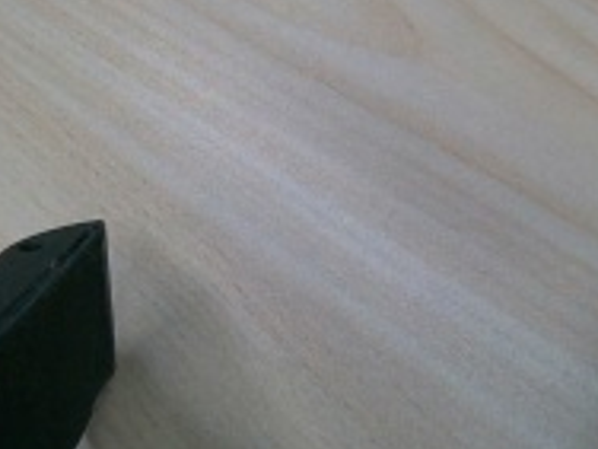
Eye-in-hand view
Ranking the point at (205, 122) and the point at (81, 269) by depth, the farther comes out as the point at (205, 122).
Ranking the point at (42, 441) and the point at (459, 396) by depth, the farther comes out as the point at (459, 396).
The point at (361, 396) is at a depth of 0.100 m.
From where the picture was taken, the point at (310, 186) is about 0.116 m away.
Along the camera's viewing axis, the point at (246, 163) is 0.118 m out.
